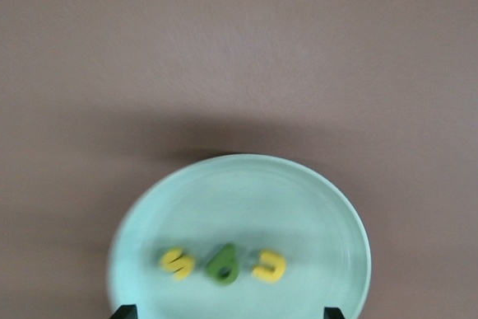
**Question:** the green plate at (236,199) less than 2 in from the end effector fingertips
**Answer:** No.

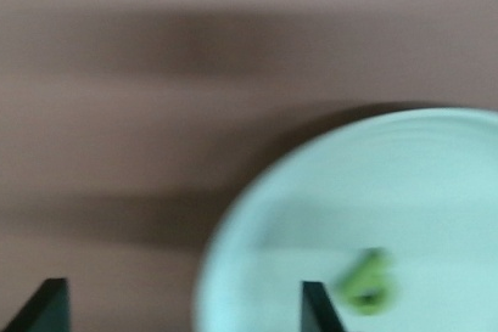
**Question:** the green plate at (435,201) less than 10 in from the end effector fingertips
**Answer:** Yes.

